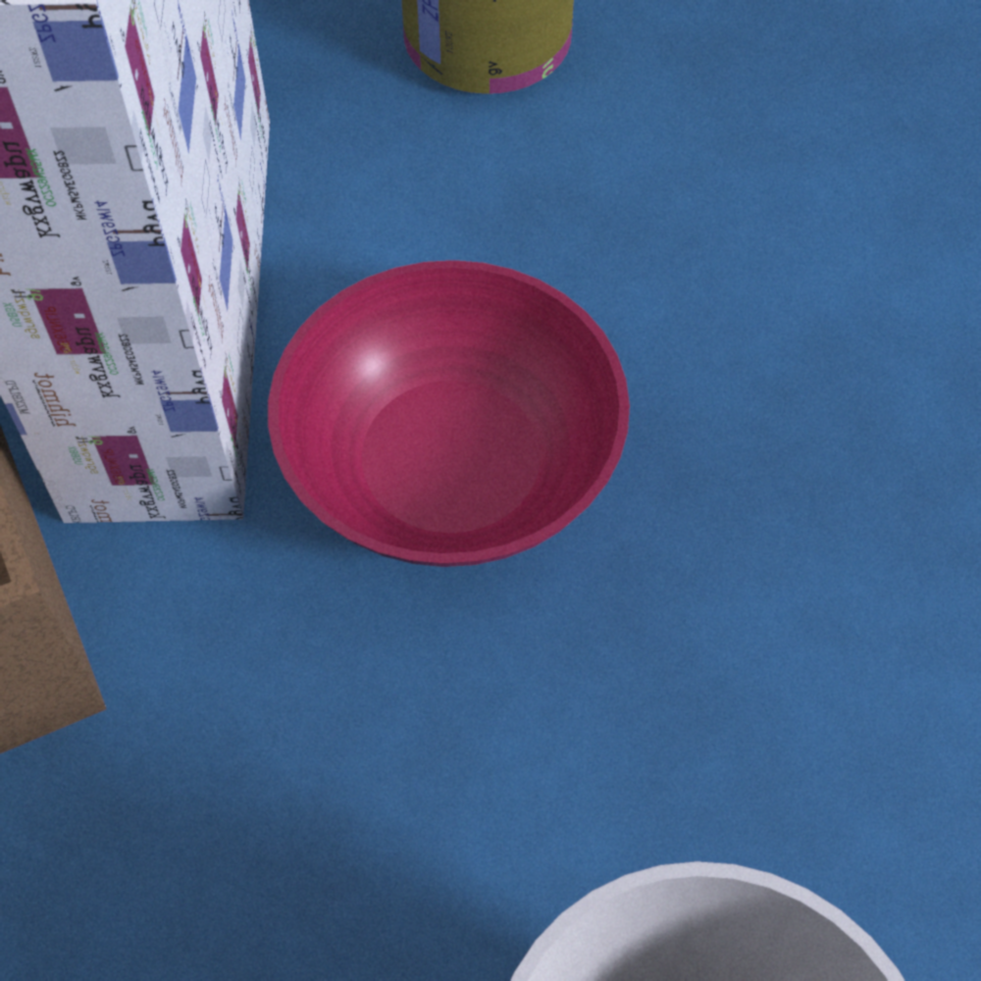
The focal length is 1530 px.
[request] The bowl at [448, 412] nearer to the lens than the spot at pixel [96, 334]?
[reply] No.
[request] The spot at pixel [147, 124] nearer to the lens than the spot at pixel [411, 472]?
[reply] Yes.
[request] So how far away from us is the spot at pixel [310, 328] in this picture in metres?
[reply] 0.460
